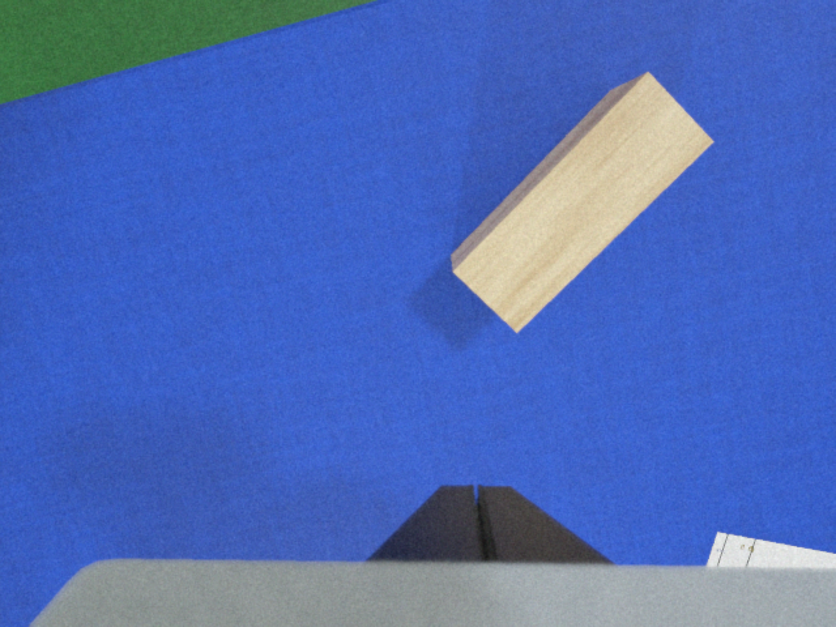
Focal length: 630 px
Query: What's the forward offset of point <647, 544> from the fingertips along the tool axis? A rough figure will do.
Result: Roughly 0.11 metres.
Query: Which direction and how far sideways to align the fingertips with the block at <579, 199>? A rough figure will do.
Result: Right by 0.03 metres.
Query: Does reaching point <651, 170> mean moving the hand left or right?
Result: Right.
Query: what's the forward distance to the block at <579, 199> from the fingertips along the gripper's axis
A rough figure will do.
Result: Roughly 0.07 metres.
Query: Give the depth of point <400, 200> relative to the camera. A rough figure will do.
Result: Roughly 0.22 metres.
Query: is point <647, 544> left of the jaws
(yes/no)
Result: No.
Query: Which way should the end effector shift to line up with point <400, 200>, left or right?
Result: Left.
